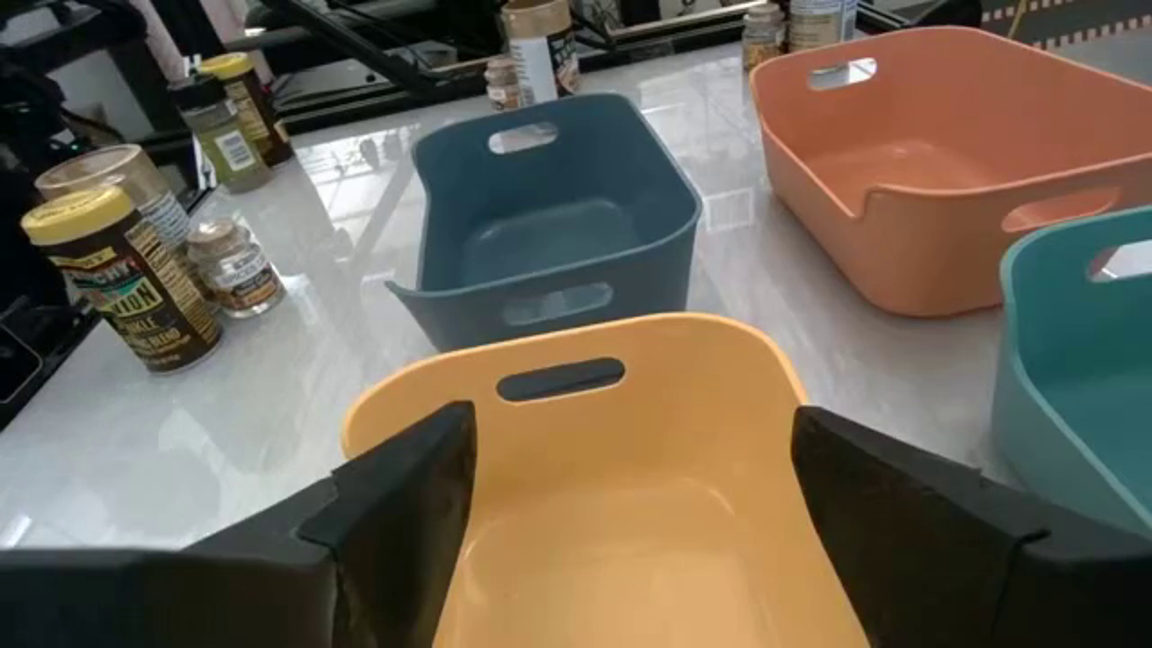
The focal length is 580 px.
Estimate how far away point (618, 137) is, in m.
0.390
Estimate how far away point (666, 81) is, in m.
0.644
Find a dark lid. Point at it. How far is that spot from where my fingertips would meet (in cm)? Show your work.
Where the fingertips would meet: pixel (639, 425), depth ≈ 10.9 cm
Dark lid: pixel (198, 90), depth ≈ 54.9 cm
Forward = object depth − fingertip depth = 54.9 − 10.9 = 44.0 cm
Right of the fingertips ≈ -37.7 cm
Down from the fingertips ≈ -24.3 cm
Straight-line distance = √(forward² + right² + down²) = √(44.0² + (-37.7)² + (-24.3)²) = 62.8 cm
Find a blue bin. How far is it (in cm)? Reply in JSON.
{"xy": [566, 215], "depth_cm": 42.7}
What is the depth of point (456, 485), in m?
0.092
